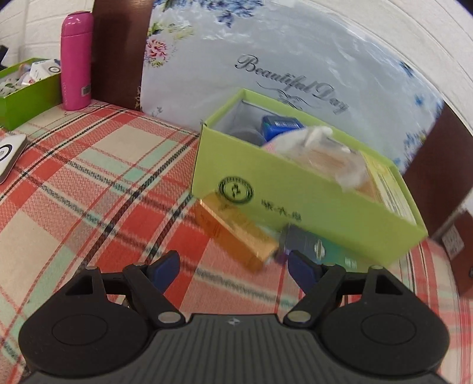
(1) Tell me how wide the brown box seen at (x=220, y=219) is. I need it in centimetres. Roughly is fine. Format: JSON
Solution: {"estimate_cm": 4}
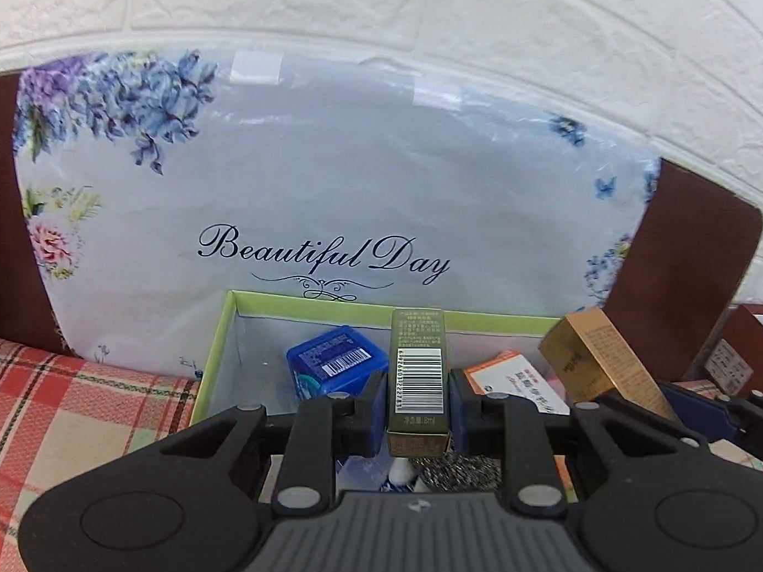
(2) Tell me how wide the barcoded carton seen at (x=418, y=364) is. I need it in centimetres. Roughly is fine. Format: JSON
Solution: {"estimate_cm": 2}
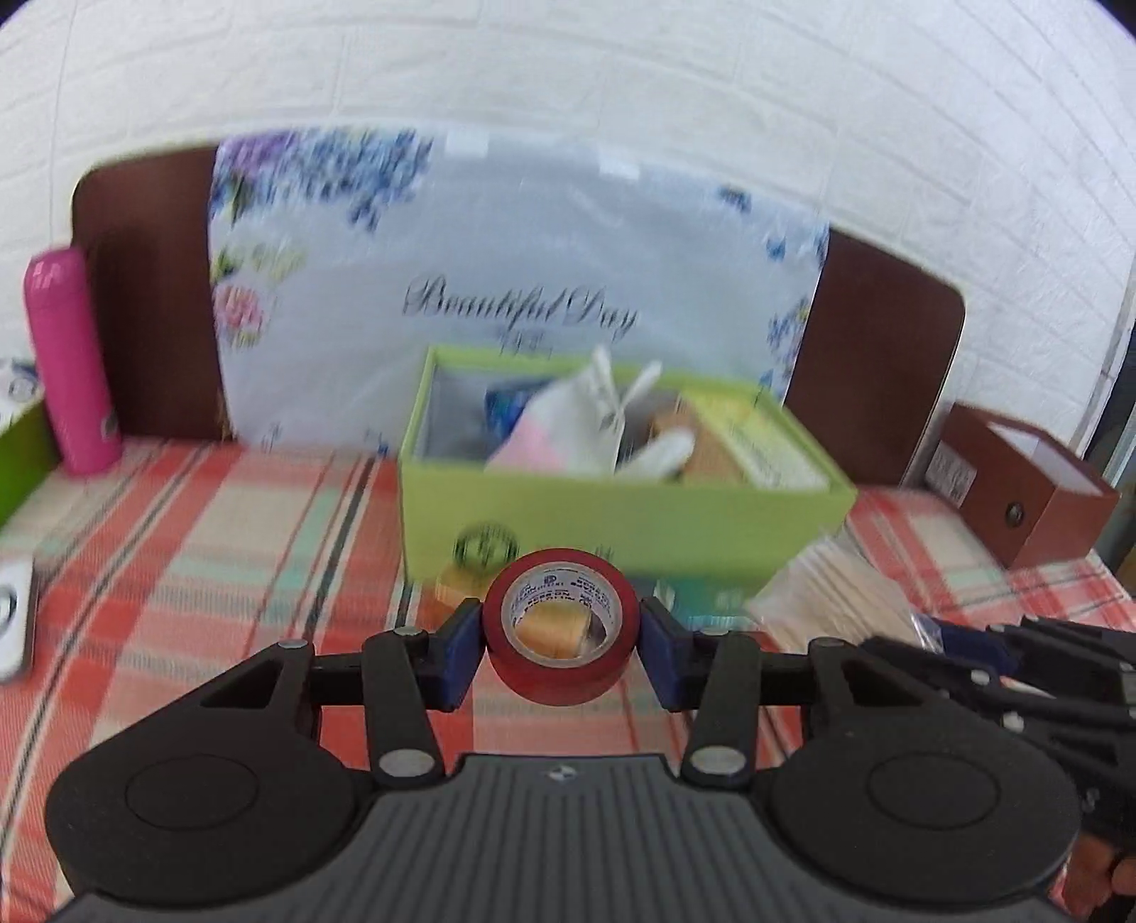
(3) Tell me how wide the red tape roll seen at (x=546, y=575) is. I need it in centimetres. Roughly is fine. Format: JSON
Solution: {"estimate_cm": 4}
